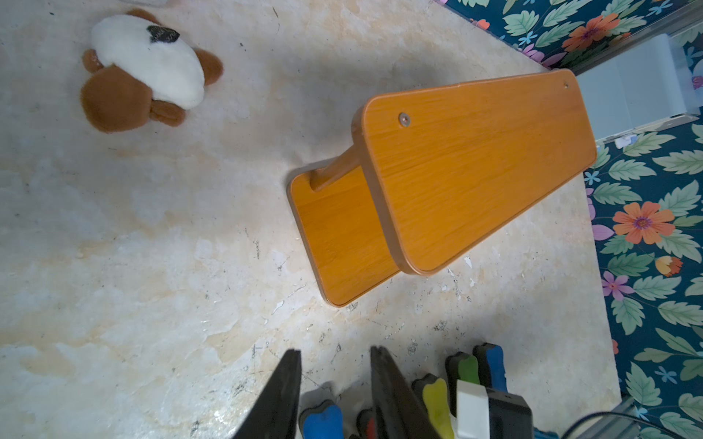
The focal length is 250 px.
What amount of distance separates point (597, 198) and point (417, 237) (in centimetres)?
78.8

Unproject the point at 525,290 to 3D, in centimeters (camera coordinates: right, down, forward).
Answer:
(32.6, 11.5, 42.9)

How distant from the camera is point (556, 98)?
0.23m

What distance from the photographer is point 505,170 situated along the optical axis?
0.581 ft

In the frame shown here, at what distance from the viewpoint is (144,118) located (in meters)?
0.19

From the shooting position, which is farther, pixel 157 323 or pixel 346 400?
pixel 346 400

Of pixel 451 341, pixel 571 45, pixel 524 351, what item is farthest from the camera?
pixel 571 45

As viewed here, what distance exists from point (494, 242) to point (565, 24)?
1.626 ft

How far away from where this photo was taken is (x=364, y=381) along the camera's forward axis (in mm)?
264

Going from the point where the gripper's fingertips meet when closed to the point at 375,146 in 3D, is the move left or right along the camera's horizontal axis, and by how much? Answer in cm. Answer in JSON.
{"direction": "right", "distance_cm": 1.8}

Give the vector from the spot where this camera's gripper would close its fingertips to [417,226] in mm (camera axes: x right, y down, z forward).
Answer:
(41, -47, 35)

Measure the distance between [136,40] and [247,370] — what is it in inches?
10.19

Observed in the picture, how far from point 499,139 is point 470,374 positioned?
28.1cm

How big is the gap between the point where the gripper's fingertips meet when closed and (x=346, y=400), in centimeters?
19.8

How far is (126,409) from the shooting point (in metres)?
0.18

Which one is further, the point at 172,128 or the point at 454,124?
the point at 172,128

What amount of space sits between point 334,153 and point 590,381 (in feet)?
2.18

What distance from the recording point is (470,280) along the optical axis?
0.36m

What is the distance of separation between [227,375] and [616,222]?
86.5cm

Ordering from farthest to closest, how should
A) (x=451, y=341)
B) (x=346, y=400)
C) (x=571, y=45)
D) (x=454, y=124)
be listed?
(x=571, y=45), (x=451, y=341), (x=346, y=400), (x=454, y=124)

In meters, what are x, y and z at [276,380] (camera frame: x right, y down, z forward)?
(-0.019, 0.046, 0.075)

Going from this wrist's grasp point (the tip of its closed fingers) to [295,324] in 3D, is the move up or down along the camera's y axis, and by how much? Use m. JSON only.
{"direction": "down", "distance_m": 0.045}

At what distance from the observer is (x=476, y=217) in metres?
0.15

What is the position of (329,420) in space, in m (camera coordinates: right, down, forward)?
(-0.010, 0.170, 0.223)

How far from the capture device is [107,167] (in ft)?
0.63

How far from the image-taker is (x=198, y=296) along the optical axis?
0.21 meters
